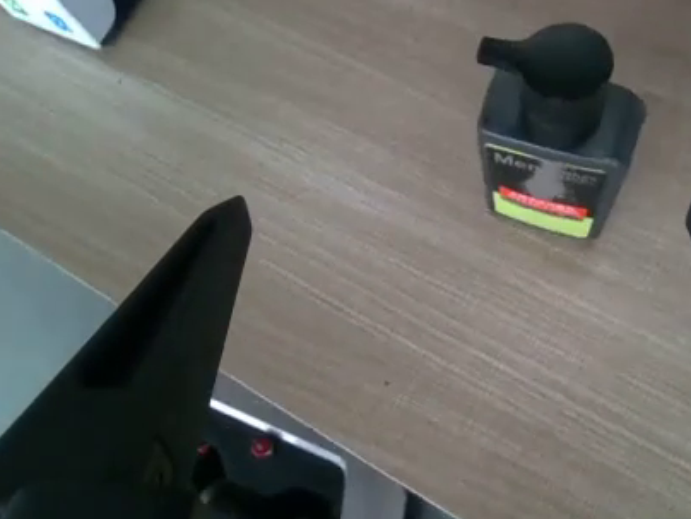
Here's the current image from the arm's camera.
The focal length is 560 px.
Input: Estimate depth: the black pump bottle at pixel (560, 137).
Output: 214mm
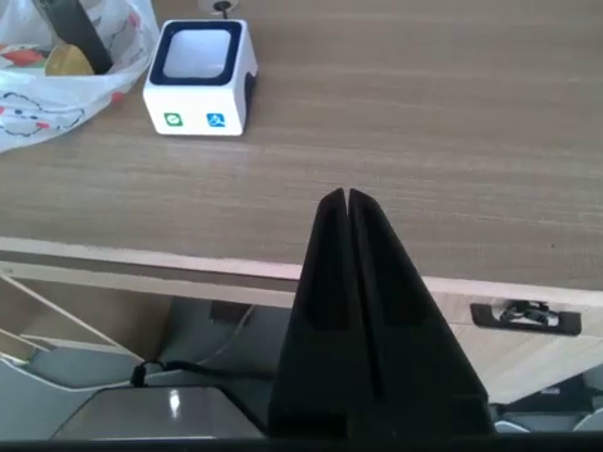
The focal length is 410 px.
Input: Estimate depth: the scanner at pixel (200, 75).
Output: 410mm
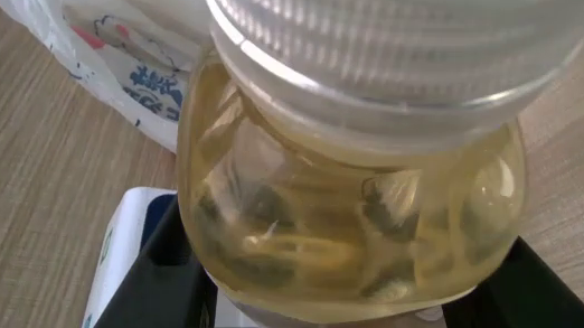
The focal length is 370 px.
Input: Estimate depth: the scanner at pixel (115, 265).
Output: 158mm
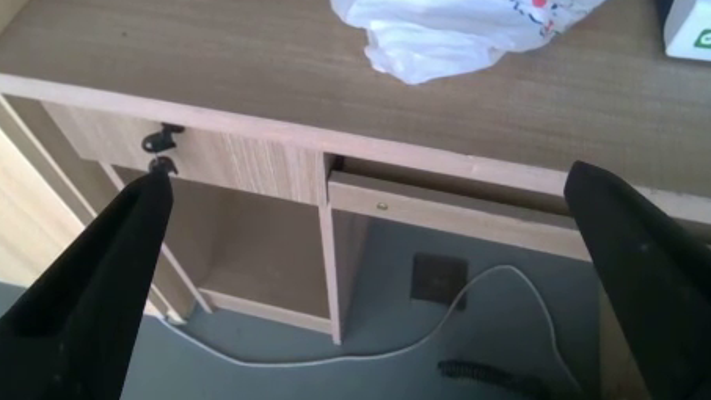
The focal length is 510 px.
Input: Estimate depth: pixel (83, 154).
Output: 568mm
